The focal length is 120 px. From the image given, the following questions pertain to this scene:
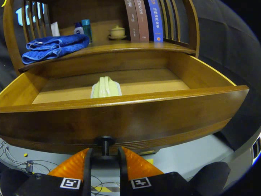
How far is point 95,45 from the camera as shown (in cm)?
34.2

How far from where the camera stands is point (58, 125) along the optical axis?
0.353 feet

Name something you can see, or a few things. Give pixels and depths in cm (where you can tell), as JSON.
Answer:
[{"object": "wooden drawer", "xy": [110, 118], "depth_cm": 11.2}, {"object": "small lidded cup", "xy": [117, 32], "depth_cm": 42.7}, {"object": "pale green folded cloth", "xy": [106, 87], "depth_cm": 25.3}, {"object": "floor", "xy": [43, 156]}, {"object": "folded blue towel", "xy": [53, 47], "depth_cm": 23.6}]

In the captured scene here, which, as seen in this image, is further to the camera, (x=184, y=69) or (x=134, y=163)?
(x=184, y=69)

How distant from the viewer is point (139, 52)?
371 millimetres

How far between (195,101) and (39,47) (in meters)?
0.398

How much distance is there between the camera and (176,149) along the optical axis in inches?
24.73

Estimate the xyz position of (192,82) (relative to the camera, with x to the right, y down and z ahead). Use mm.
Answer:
(185, -54, 306)

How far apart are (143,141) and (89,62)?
33.8 centimetres

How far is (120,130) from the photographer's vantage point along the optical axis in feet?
0.411

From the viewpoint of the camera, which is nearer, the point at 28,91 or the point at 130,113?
the point at 130,113

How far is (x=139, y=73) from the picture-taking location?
395mm

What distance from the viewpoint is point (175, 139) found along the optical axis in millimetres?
150

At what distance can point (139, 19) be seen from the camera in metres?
0.350

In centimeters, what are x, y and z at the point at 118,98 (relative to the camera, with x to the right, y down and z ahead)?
(-1.1, 0.0, 11.2)

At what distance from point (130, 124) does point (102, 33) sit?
0.565m

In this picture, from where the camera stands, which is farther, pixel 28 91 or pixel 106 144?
pixel 28 91

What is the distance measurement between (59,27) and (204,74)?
0.665 m
